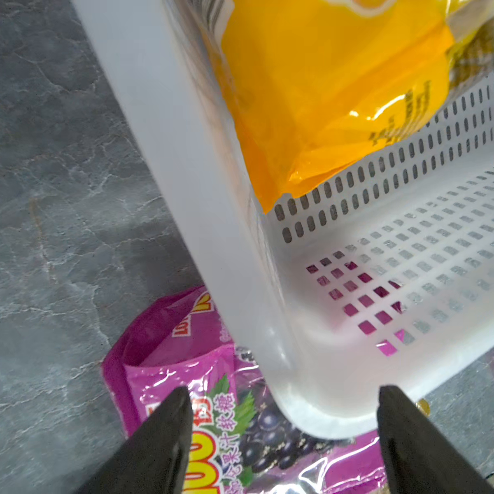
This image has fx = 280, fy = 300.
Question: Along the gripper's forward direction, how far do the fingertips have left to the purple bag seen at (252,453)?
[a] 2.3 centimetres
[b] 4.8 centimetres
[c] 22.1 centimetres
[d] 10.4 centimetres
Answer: [a]

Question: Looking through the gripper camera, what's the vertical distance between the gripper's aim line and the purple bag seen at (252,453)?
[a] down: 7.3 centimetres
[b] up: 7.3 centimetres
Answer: [a]

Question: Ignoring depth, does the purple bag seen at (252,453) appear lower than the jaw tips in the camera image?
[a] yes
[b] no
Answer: [a]

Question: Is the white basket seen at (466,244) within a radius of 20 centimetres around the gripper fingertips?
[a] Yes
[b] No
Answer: [a]

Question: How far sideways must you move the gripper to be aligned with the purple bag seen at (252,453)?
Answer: left: 1.6 centimetres

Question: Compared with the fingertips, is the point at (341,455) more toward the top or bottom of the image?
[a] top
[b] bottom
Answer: [b]

